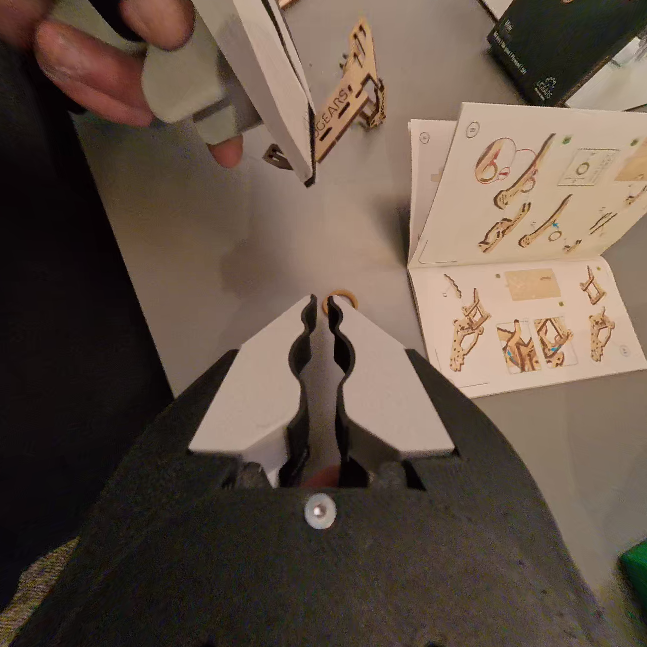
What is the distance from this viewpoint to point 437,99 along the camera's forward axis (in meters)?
0.23

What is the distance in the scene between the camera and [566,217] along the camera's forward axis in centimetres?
17.5

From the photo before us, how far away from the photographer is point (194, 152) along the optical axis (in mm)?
181

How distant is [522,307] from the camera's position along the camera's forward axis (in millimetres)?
187

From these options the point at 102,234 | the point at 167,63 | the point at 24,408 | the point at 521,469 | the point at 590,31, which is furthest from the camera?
the point at 590,31

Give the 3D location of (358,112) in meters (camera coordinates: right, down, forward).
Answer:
(0.013, -0.078, 0.100)

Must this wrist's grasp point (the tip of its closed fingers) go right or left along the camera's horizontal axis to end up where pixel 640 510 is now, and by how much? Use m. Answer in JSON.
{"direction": "right", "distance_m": 0.191}

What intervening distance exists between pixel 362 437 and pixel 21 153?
25.0 cm

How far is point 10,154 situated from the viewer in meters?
0.16

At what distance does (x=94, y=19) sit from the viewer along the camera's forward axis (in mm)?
111

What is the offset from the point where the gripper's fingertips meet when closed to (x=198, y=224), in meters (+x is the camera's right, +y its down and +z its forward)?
(-0.078, -0.046, 0.016)

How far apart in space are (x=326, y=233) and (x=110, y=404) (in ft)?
0.54

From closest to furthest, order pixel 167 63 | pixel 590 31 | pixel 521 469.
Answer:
pixel 521 469, pixel 167 63, pixel 590 31

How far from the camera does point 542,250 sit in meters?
0.19

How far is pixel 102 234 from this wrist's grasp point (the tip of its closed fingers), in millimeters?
137

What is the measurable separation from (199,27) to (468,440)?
0.516 ft

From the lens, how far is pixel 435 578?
0.04 metres

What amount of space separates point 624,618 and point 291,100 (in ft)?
0.99

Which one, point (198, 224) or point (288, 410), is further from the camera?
point (198, 224)

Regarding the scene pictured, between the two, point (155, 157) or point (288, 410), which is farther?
point (155, 157)

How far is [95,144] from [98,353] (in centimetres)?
13.3

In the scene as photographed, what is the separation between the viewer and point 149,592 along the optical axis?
40mm

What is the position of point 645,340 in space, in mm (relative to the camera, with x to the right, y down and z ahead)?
(235, 13, 198)

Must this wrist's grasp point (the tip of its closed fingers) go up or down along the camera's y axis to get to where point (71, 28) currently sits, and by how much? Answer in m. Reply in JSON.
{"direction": "up", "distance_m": 0.105}

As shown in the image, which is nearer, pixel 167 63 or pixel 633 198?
pixel 167 63

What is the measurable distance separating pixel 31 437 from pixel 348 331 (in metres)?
0.17

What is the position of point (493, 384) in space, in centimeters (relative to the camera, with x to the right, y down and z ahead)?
(10.6, 3.8, 16.9)
